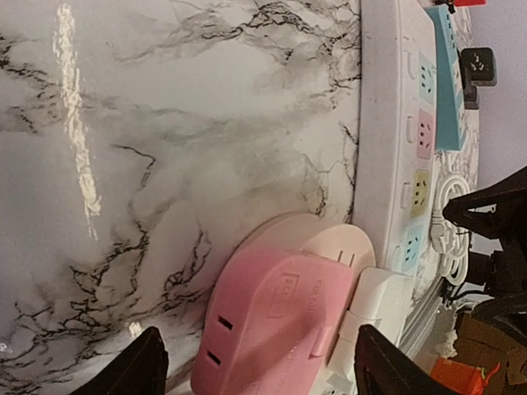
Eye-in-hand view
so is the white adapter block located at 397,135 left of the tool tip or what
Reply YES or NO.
NO
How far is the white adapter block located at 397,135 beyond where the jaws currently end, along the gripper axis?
around 9.5 centimetres
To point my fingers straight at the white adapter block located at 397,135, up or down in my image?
up
